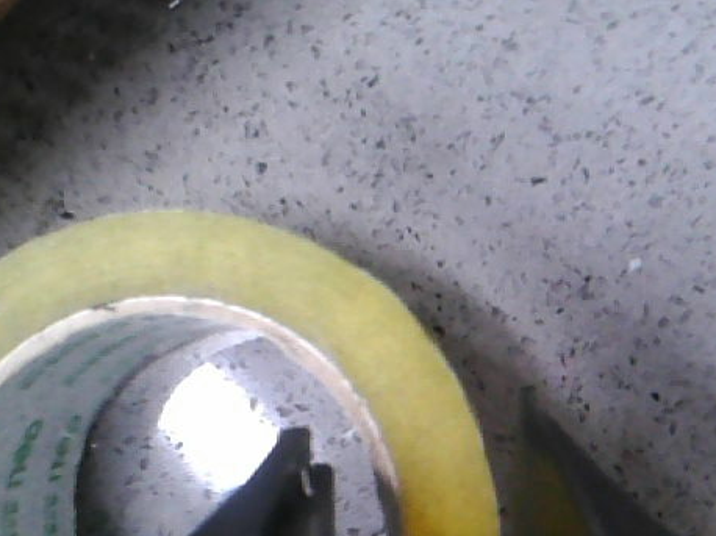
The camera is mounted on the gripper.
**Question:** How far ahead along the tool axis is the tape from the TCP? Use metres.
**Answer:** 0.017 meters

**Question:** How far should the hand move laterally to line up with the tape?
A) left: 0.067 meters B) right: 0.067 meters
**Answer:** A

